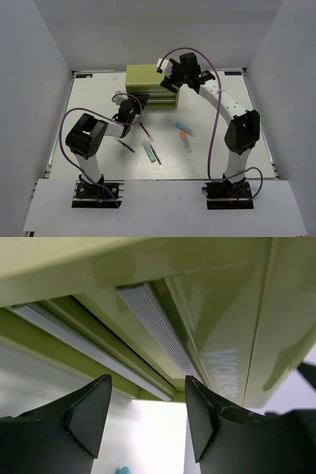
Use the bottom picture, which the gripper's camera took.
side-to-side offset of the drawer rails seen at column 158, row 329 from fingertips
0.8 cm to the right

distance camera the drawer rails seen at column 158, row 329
approx. 9.6 cm

